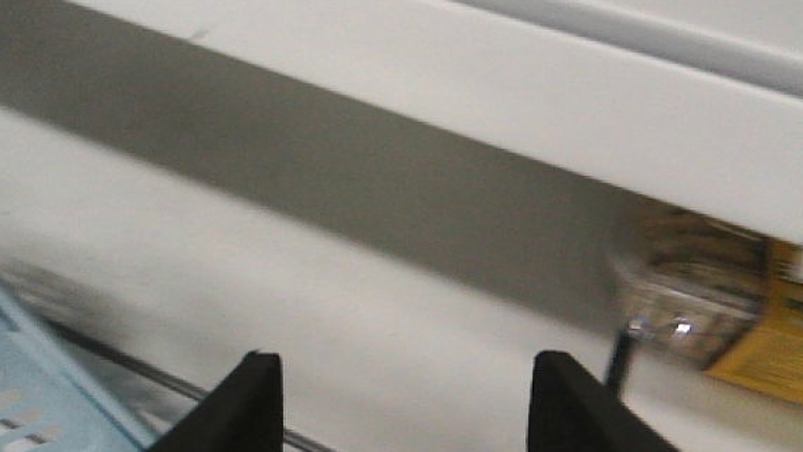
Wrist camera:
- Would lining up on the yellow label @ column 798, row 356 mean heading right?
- yes
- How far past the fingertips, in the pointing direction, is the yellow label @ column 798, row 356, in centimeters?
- 21.1 centimeters
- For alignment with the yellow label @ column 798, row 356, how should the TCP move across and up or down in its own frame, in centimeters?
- right by 20.1 centimeters, then down by 12.0 centimeters
